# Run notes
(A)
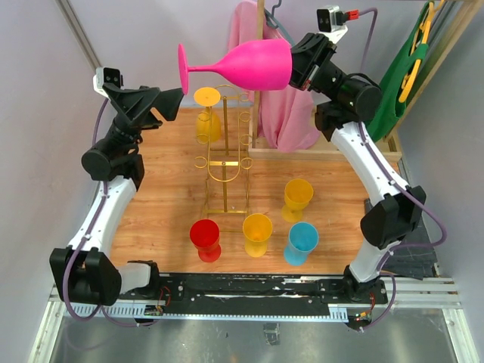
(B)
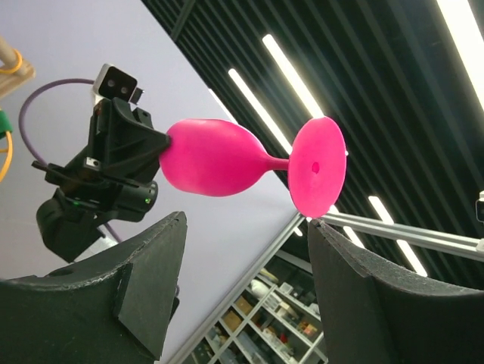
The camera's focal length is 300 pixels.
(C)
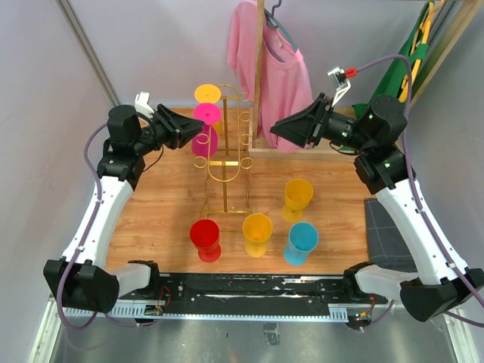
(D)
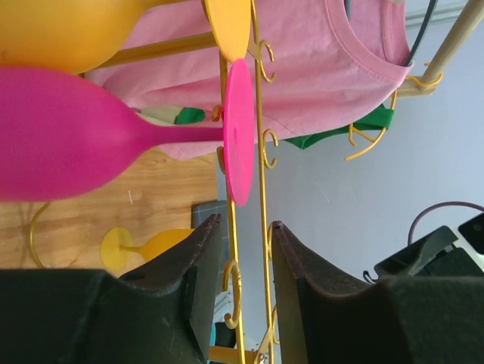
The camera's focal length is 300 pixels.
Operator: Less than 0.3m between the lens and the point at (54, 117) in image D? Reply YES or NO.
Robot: YES.
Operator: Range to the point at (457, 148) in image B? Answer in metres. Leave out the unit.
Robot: 1.81
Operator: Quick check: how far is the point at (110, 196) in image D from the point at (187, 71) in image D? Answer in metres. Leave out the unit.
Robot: 0.26
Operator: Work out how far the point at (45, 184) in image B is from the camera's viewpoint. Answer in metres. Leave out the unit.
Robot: 0.74
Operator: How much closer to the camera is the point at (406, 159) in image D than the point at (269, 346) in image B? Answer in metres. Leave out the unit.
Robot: 3.50
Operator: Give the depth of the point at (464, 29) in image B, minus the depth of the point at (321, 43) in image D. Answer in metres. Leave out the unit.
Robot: 0.96
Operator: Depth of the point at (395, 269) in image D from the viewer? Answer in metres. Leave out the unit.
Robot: 0.34
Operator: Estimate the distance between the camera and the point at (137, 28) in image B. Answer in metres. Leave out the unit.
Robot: 0.80
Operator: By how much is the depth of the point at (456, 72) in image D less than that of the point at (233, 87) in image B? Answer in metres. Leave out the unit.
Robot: 2.39
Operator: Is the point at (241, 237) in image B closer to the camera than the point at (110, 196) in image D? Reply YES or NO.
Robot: NO.
